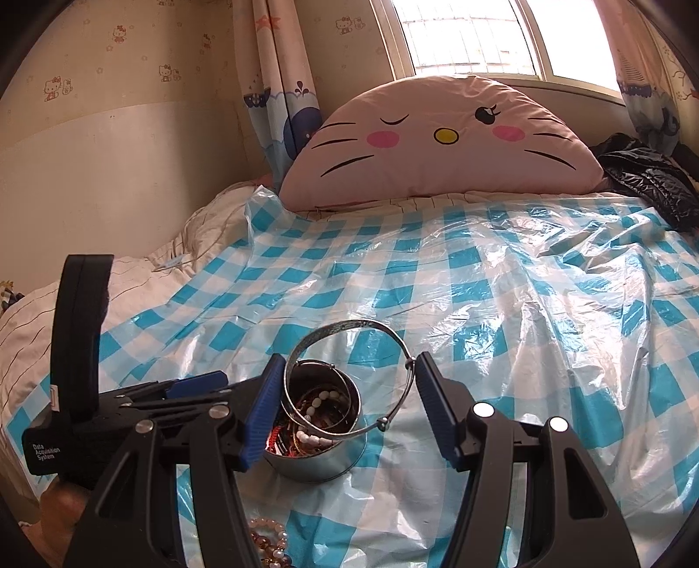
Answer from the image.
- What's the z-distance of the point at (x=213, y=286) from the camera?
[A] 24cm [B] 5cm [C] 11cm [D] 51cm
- [D] 51cm
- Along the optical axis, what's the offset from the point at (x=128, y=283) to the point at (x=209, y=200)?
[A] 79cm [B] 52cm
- [B] 52cm
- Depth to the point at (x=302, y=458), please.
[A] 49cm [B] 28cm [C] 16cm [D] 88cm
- [C] 16cm
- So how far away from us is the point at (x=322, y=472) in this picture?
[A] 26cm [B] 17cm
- [B] 17cm
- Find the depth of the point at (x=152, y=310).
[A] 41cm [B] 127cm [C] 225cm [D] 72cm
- [A] 41cm
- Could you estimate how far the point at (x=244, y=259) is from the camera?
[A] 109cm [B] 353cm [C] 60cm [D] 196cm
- [C] 60cm
